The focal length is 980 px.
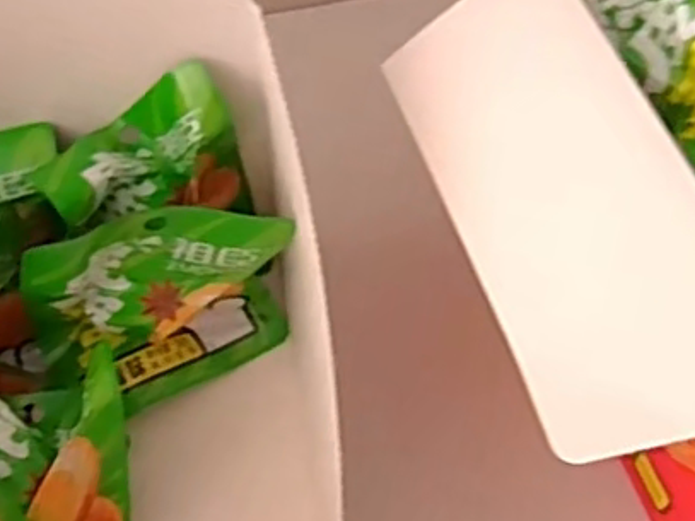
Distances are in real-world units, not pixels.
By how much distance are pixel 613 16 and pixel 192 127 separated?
0.137 metres

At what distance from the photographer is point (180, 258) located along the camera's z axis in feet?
1.068

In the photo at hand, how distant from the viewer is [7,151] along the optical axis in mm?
338

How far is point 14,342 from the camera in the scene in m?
0.362

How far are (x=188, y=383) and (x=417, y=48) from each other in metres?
0.147

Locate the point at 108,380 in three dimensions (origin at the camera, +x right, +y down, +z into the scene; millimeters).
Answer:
(-78, 39, 311)

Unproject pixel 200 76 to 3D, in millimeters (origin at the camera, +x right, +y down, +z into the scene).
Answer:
(-49, -61, 321)

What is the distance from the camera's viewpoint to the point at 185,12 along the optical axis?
0.994 feet

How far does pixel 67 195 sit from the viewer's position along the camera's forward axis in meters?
0.310

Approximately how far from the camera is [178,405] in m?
0.364

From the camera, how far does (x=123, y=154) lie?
336mm

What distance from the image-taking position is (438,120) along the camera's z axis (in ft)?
1.065

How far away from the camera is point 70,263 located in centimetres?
29.7

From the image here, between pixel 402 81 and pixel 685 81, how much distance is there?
86 millimetres

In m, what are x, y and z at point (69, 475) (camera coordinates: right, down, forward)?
(-0.090, 0.069, 0.309)

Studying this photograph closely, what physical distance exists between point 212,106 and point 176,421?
4.68 inches
